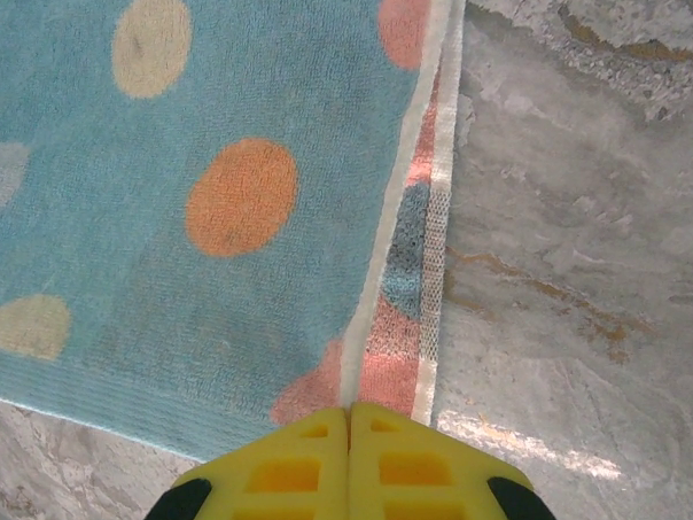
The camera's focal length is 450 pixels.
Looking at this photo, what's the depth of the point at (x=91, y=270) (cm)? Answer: 17.1
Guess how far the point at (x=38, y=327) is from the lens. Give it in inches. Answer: 6.7
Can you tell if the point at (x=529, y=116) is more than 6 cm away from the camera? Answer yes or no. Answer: yes
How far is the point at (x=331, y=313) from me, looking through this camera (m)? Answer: 0.136
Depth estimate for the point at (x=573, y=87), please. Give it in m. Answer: 0.132
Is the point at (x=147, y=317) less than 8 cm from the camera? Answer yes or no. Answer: no
